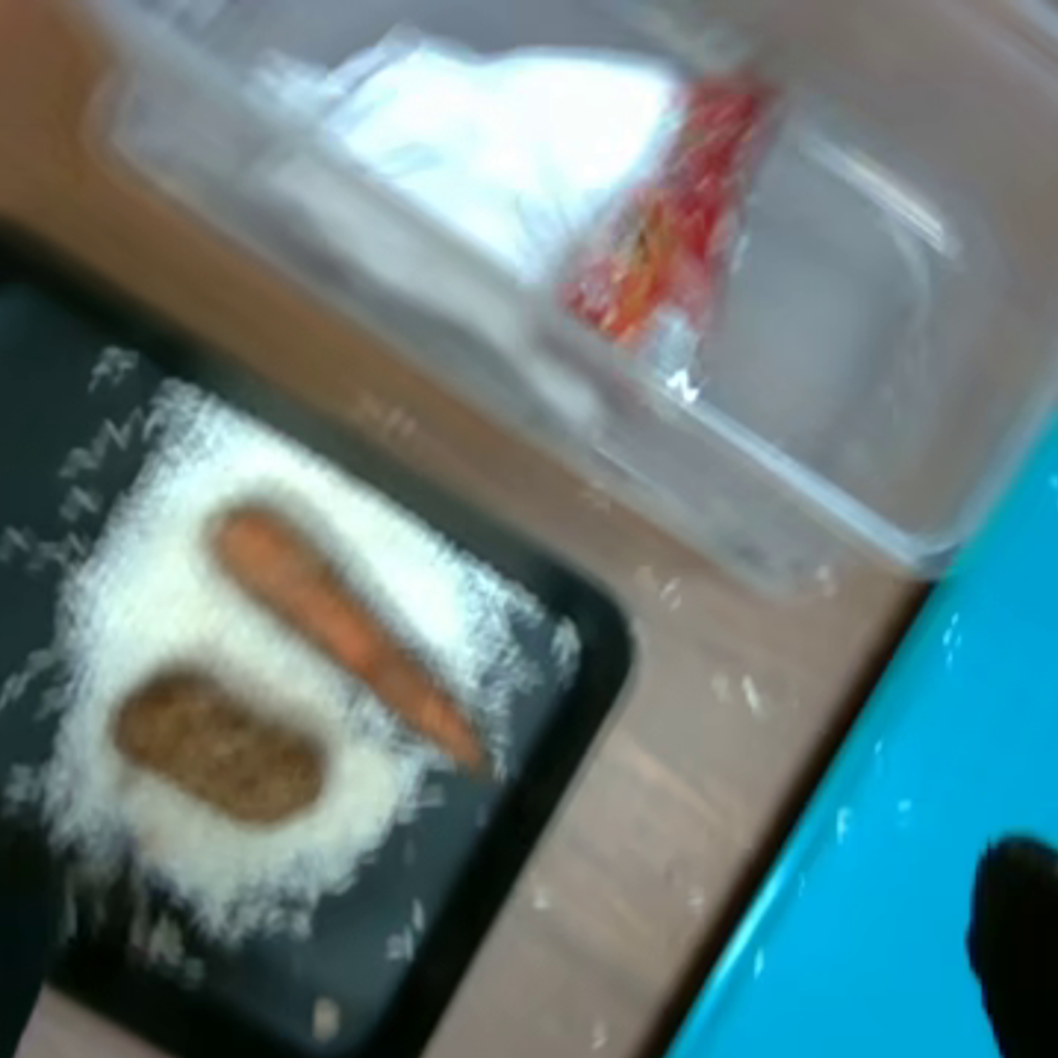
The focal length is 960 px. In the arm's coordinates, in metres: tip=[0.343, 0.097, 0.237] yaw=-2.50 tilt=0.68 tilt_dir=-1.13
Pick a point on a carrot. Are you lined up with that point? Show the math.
Carrot: pixel (275, 564)
Going straight down, the gripper lands at: (399, 772)
Error right in the picture ≈ -0.043 m
Error up in the picture ≈ 0.066 m
Picture right, in the arm's axes = (cos(yaw), sin(yaw)) = (cos(-2.50), sin(-2.50)) = (-0.801, -0.598)
Picture up, in the arm's axes = (-sin(yaw), cos(yaw)) = (0.598, -0.801)
Move = error right * picture right + error up * picture up = -0.043 * (-0.801, -0.598) + 0.066 * (0.598, -0.801) = (0.074, -0.027) m
Target = tip + move = (0.343, 0.097) + (0.074, -0.027) = (0.417, 0.070) m
Length of the move = sqrt(0.074^2 + (-0.027)^2) = 0.079 m
Lined up (within 0.02 m)? 0.079 >= 0.02, so no
